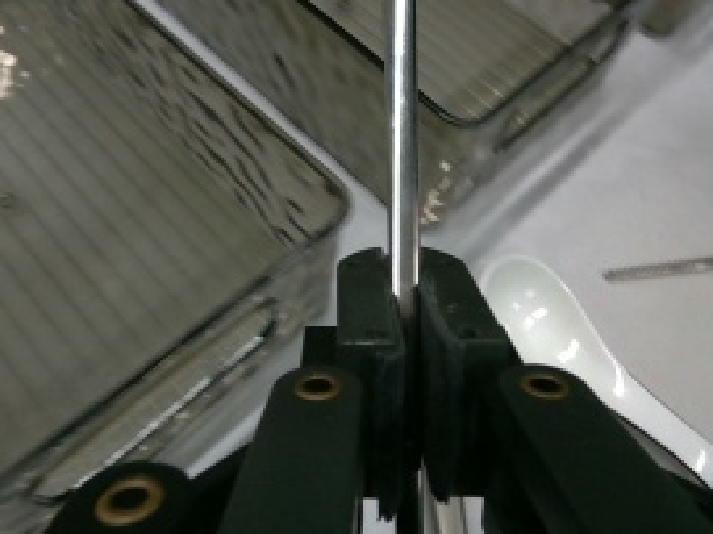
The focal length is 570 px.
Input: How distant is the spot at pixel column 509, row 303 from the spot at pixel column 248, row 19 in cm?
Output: 16.3 centimetres
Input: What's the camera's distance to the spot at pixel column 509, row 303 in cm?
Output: 23.8 centimetres
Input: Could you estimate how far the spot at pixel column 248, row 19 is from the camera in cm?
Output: 24.1 centimetres
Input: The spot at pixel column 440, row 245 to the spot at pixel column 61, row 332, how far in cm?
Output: 15.9 centimetres
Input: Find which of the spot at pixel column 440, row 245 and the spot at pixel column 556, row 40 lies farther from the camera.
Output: The spot at pixel column 556, row 40
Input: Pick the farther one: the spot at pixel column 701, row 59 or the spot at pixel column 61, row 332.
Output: The spot at pixel column 701, row 59
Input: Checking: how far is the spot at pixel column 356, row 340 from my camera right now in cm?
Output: 7.9 centimetres
